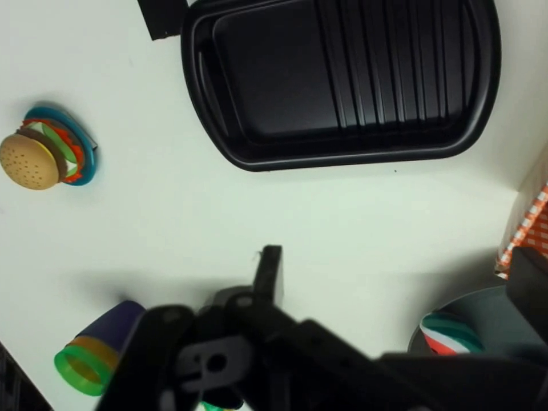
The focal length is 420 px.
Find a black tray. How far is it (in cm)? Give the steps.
Position in the image: (335, 81)
Endpoints: (188, 85), (497, 85)
Span in pixels = 497 - 188 = 309 px
Actual span ≈ 26.3 cm
Distance from the camera = focal length · actual span / span in pixels = 420 · 26.3 / 309 = 35.7 cm
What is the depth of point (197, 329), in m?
0.111
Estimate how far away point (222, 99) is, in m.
0.398
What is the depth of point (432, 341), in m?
0.401
